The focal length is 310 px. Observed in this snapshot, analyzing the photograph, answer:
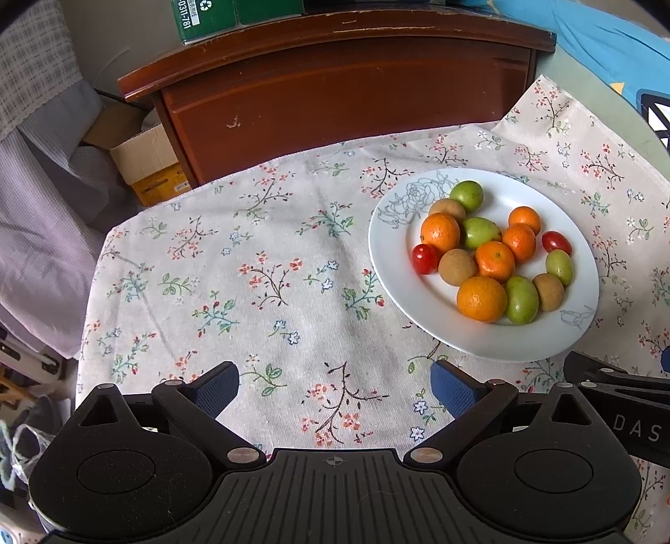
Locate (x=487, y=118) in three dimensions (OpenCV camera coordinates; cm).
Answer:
(20.0, -22.5, 33.3)

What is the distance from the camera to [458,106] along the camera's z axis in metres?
0.315

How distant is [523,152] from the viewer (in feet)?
1.033

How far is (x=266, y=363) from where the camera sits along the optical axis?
0.207 metres

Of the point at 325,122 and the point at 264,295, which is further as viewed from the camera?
the point at 325,122

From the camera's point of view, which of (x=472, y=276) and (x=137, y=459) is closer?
(x=137, y=459)

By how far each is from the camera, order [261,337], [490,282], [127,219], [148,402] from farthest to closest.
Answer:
[127,219] → [261,337] → [490,282] → [148,402]

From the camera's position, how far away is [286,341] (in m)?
0.216

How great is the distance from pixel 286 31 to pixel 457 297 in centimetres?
26.2

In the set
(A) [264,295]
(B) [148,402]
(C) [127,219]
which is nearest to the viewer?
(B) [148,402]

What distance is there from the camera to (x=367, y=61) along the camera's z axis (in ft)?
0.829

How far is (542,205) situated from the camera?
25.1 centimetres

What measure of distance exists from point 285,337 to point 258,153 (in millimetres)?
214

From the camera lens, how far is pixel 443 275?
212 millimetres

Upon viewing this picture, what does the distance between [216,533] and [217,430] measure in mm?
34

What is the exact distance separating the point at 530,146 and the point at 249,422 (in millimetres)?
434

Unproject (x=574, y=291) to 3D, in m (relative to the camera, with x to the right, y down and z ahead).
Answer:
(0.191, 0.002, 0.198)

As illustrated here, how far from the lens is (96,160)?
1.117 feet

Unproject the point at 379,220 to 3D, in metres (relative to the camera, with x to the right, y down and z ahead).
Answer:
(0.035, -0.056, 0.251)

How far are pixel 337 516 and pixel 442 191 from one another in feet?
0.932

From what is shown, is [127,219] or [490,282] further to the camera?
[127,219]

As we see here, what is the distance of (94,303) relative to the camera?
252 mm

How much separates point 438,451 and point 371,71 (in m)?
0.330
